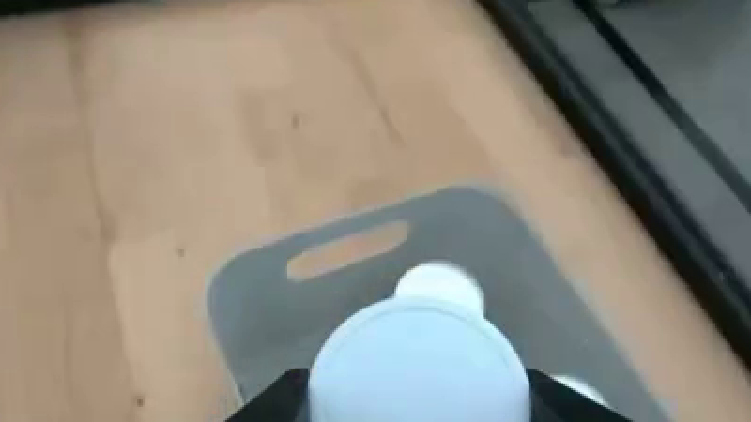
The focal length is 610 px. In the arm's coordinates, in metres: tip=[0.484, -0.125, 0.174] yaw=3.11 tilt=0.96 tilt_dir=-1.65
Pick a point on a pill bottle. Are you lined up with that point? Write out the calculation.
Pill bottle: pixel (417, 409)
Going straight down, the gripper lands at: (409, 392)
Error right in the picture ≈ -0.002 m
Error up in the picture ≈ -0.010 m
Picture right, in the arm's axes = (cos(yaw), sin(yaw)) = (cos(3.11), sin(3.11)) = (-1.000, 0.032)
Picture up, in the arm's axes = (-sin(yaw), cos(yaw)) = (-0.032, -1.000)
Move = error right × picture right + error up × picture up = -0.002 × (-1.000, 0.032) + (-0.010) × (-0.032, -1.000) = (0.002, 0.010) m
New position = tip + move = (0.484, -0.125) + (0.002, 0.010) = (0.486, -0.115) m
Length of the move = √(0.002² + 0.010²) = 0.010 m
Lined up (within 0.02 m)? 0.010 < 0.02, so yes
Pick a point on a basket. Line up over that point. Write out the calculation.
Basket: pixel (308, 287)
Going straight down, the gripper lands at: (409, 392)
Error right in the picture ≈ -0.020 m
Error up in the picture ≈ 0.102 m
Picture right, in the arm's axes = (cos(yaw), sin(yaw)) = (cos(3.11), sin(3.11)) = (-1.000, 0.032)
Picture up, in the arm's axes = (-sin(yaw), cos(yaw)) = (-0.032, -1.000)
Move = error right × picture right + error up × picture up = -0.020 × (-1.000, 0.032) + 0.102 × (-0.032, -1.000) = (0.017, -0.103) m
New position = tip + move = (0.484, -0.125) + (0.017, -0.103) = (0.501, -0.228) m
Length of the move = √(0.017² + (-0.103)²) = 0.104 m
Lined up before moving (within 0.02 m)? 0.104 ≥ 0.02, so no
